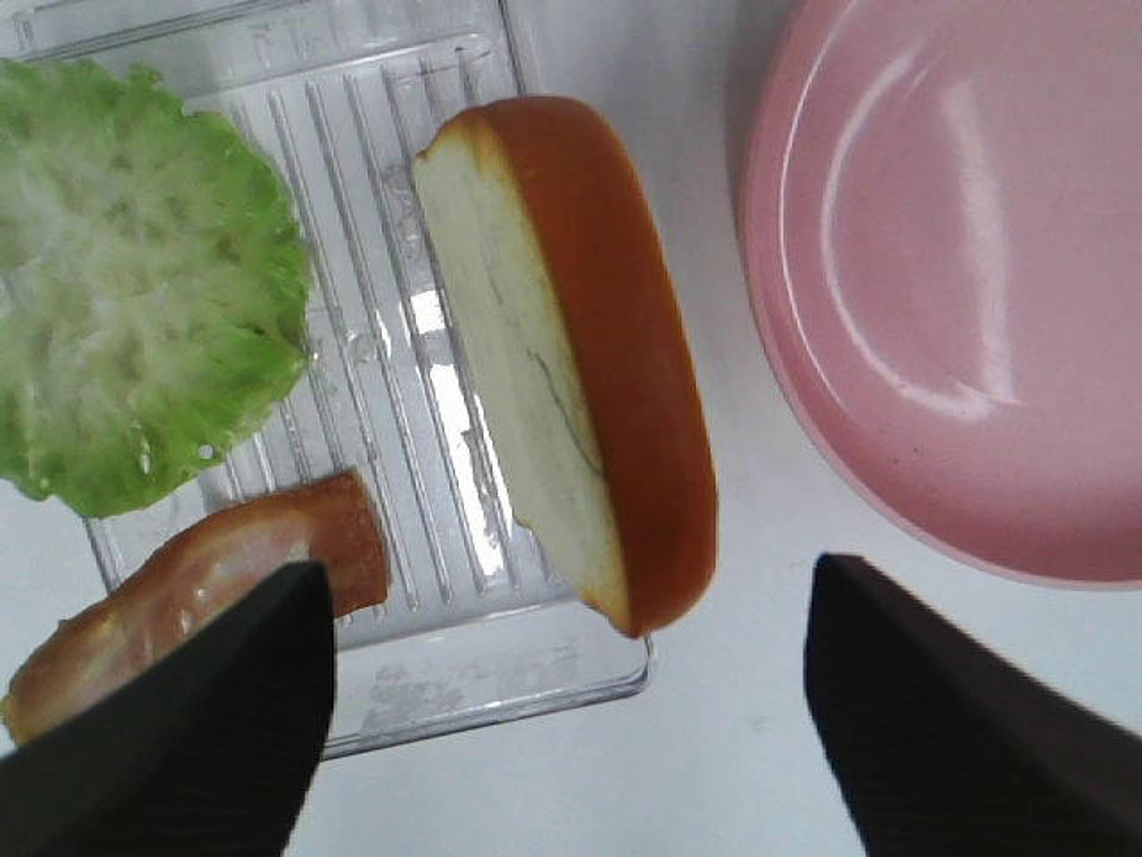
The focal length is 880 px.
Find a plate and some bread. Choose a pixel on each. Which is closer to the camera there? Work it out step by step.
Plate: pixel (941, 195), depth: about 25.5 cm
Bread: pixel (541, 227), depth: about 13.2 cm
Comparison: 13.2 < 25.5
Answer: bread
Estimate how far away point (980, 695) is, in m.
0.082
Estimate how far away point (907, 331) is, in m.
0.260
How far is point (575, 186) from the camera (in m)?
0.134
